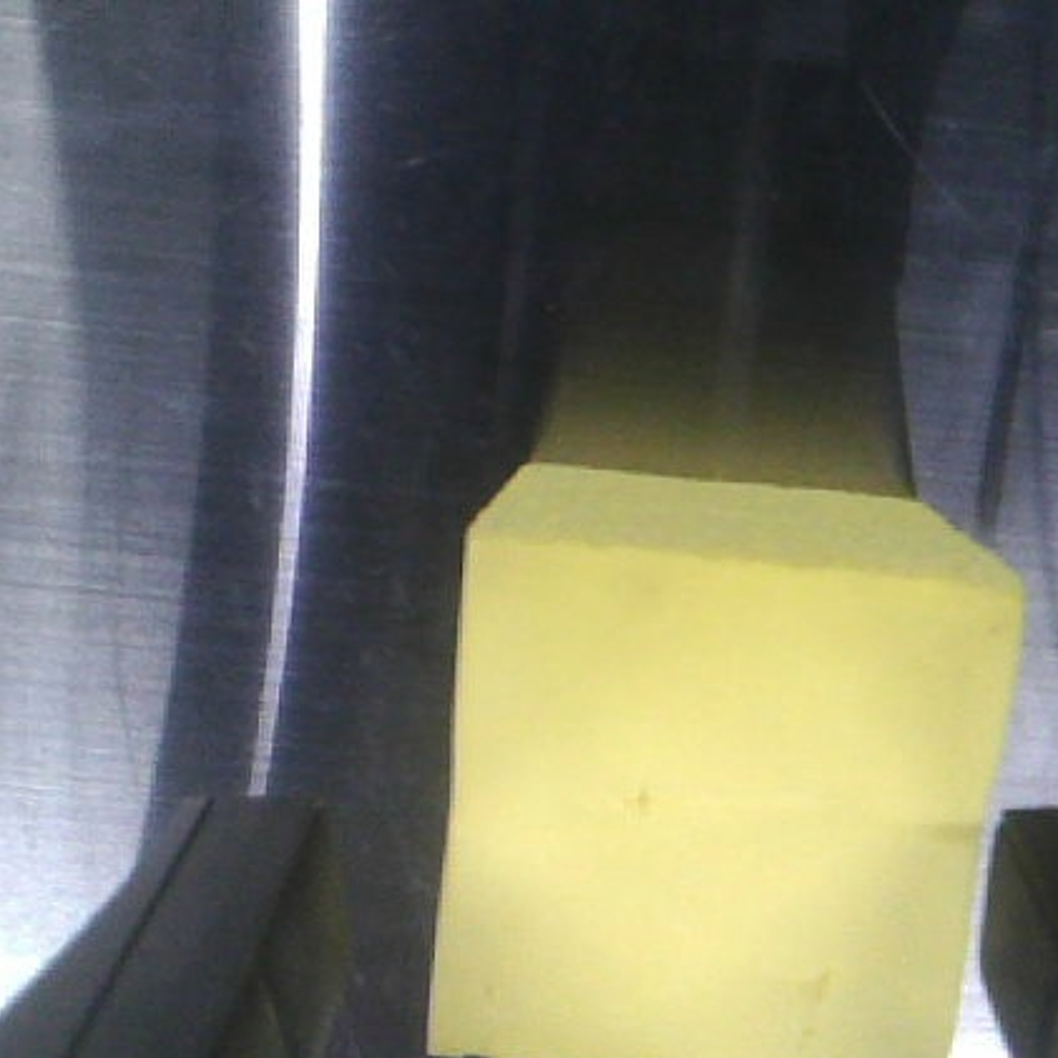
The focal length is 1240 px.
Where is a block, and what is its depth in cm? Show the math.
Position in the image: (732, 689)
Opposite edges: (455, 757), (983, 806)
Span in pixels = √((983 − 455)² + (806 − 757)²) = 530 px
True span ≈ 5.5 cm
Distance = focal length × true span / span in pixels = 1240 × 5.5 / 530 = 12.9 cm
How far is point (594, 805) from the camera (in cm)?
13.1
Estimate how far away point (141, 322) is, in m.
0.187
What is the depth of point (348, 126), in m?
0.180
